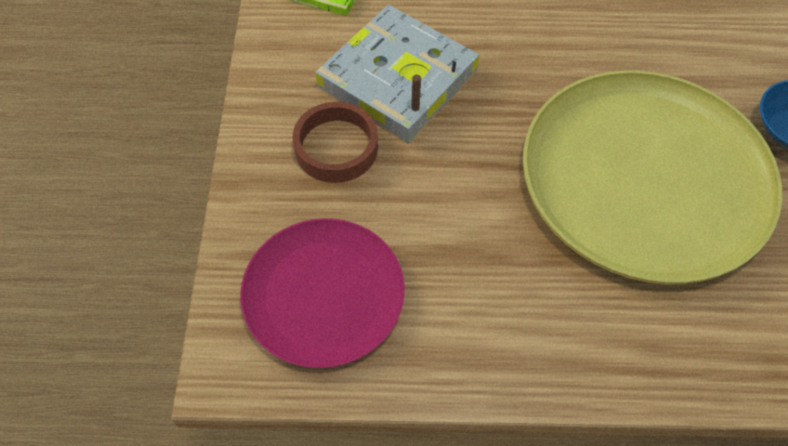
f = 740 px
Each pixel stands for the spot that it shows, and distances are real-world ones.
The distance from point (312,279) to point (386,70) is 26.0 centimetres.
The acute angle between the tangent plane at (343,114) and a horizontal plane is 90°.
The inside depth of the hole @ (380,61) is 0.9 centimetres.
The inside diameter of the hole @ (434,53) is 1.5 centimetres.
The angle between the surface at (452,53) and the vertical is 90°.
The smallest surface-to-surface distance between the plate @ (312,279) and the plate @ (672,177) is 15.2 centimetres.
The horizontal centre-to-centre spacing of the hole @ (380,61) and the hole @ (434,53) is 6.3 centimetres.
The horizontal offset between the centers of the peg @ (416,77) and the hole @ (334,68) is 10.6 centimetres.
